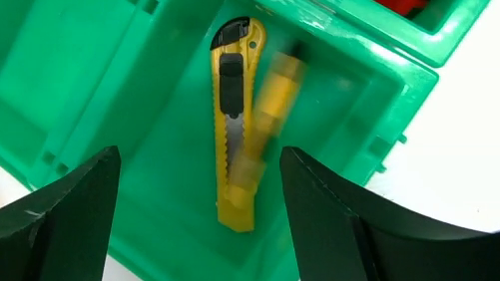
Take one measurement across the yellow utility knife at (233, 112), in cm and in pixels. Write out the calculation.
Physical size: about 12.4 cm
Opposite edges: (226, 226), (240, 18)
Size in pixels = sqrt((240 - 226)^2 + (226 - 18)^2) = 208 px
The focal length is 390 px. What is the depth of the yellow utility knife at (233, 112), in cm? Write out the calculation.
Depth = focal length * physical size / size in pixels = 390 * 12.4 / 208 = 23.2 cm
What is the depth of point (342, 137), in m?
0.199
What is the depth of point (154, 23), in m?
0.171
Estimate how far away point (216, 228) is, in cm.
24.5
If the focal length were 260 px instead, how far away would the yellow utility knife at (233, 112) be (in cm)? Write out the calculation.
Depth = focal length * physical size / size in pixels = 260 * 12.4 / 208 = 15.5 cm
